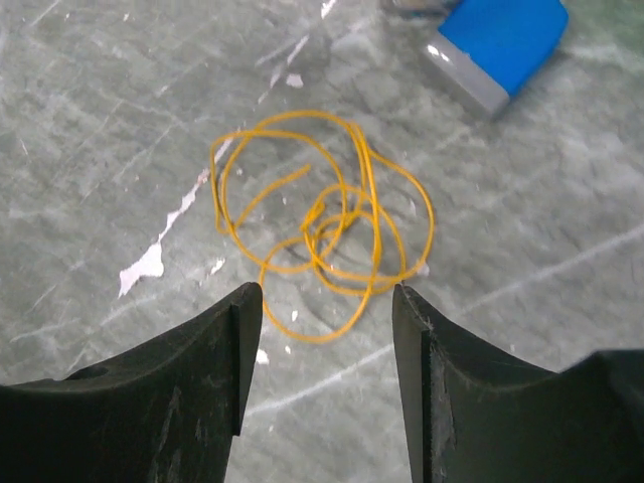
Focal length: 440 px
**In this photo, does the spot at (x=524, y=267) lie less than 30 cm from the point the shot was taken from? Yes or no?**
Yes.

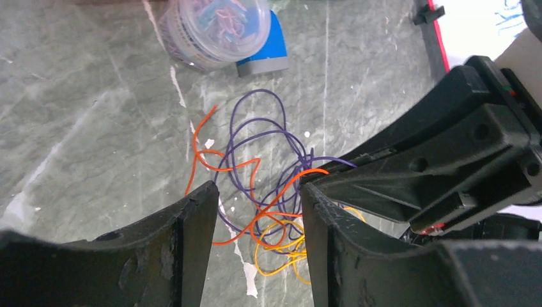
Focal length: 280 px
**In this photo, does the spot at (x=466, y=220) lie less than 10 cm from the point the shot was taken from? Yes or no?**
No.

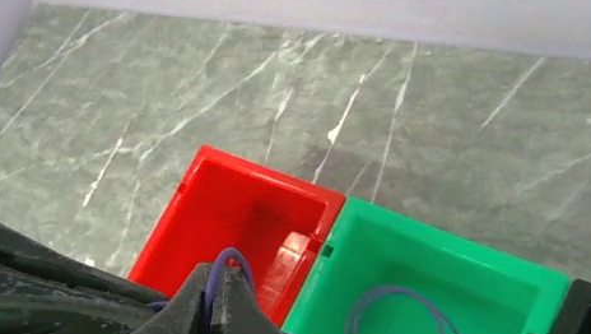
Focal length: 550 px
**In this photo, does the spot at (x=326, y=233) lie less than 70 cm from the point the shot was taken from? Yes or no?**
Yes.

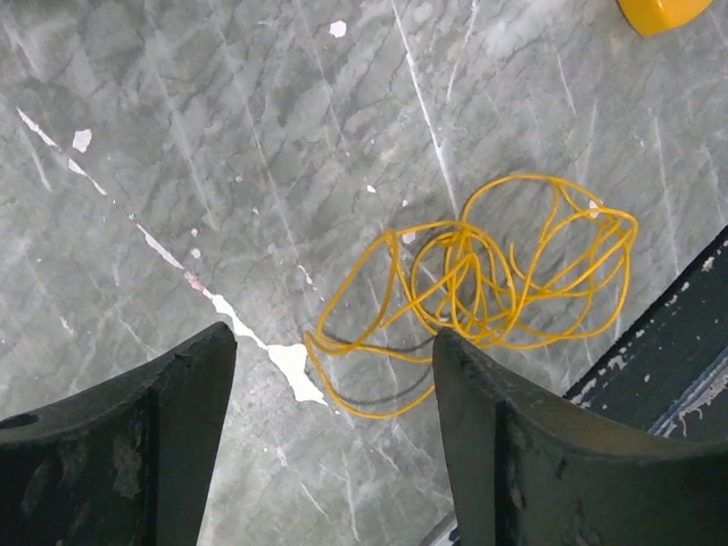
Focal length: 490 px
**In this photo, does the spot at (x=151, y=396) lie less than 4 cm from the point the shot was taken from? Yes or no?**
No.

